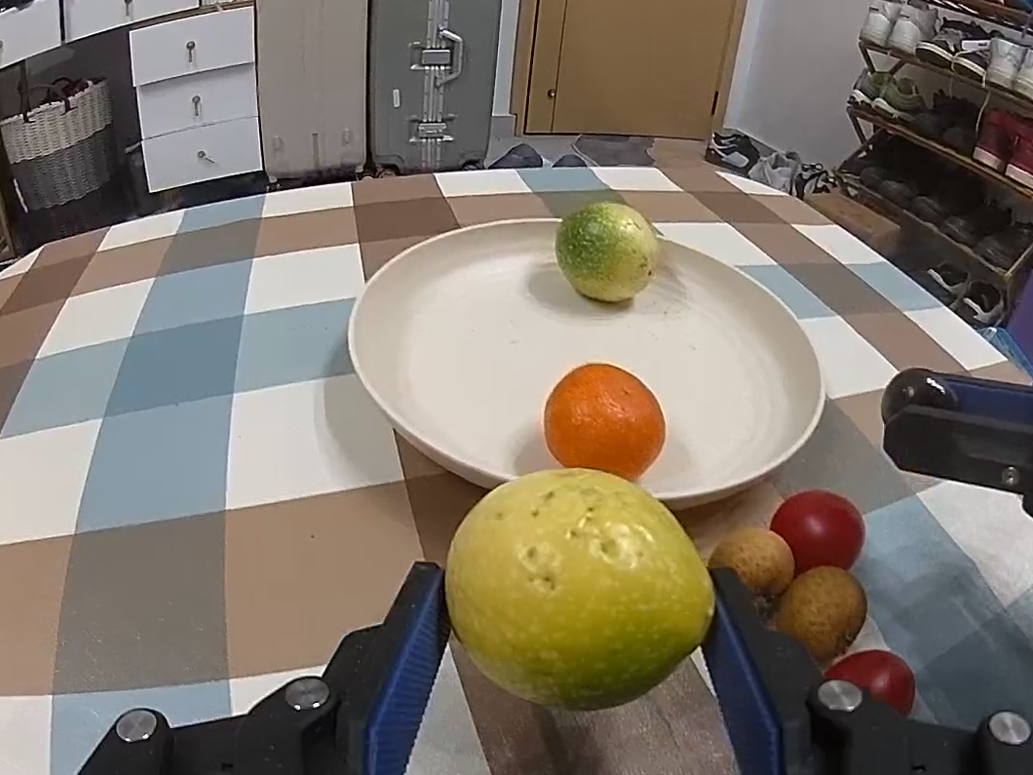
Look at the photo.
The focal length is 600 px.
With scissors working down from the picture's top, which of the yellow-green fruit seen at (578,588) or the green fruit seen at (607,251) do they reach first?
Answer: The green fruit.
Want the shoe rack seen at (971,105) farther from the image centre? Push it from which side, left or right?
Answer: Left.
